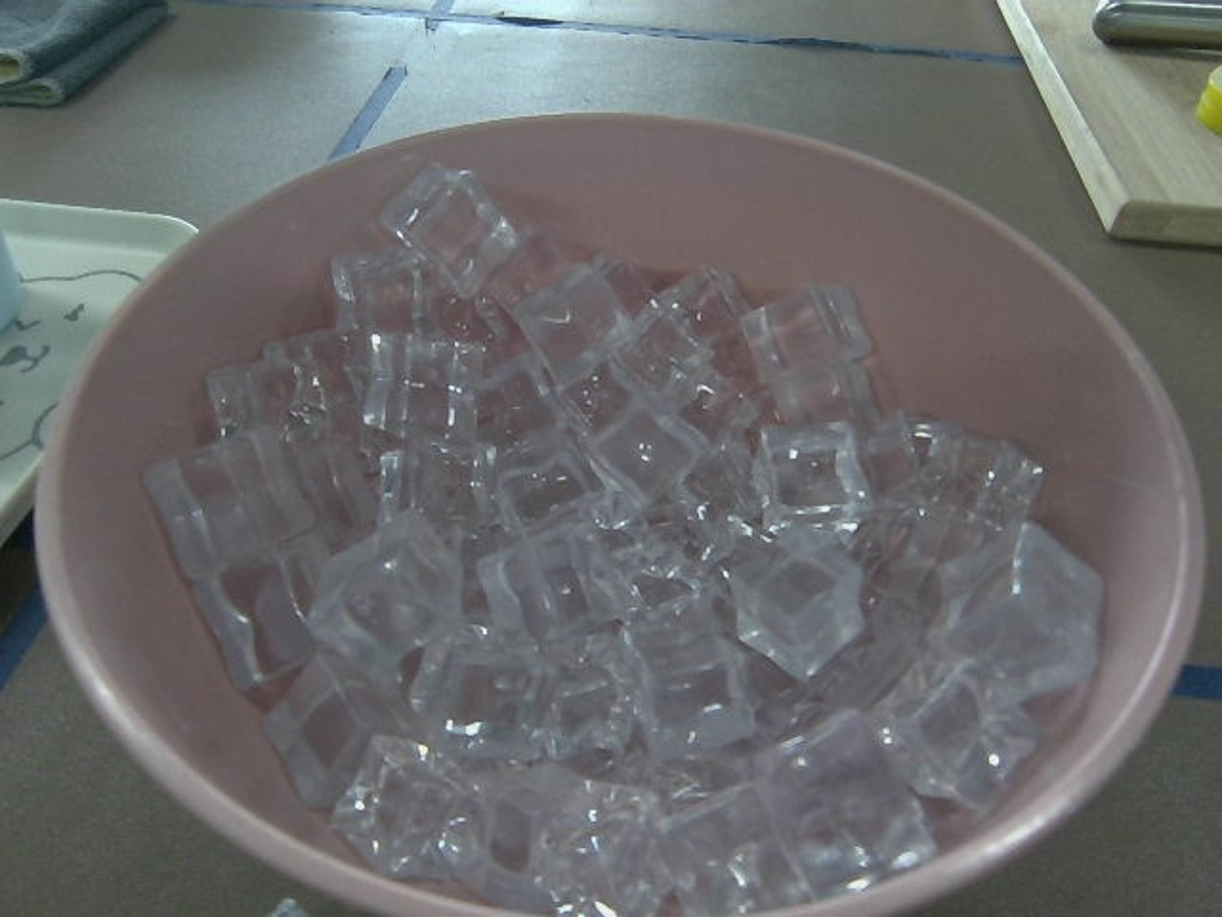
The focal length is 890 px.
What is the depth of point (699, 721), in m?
0.177
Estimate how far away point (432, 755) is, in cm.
16.3
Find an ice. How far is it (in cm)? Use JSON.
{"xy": [443, 214], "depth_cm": 23.1}
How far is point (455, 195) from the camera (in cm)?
23.2
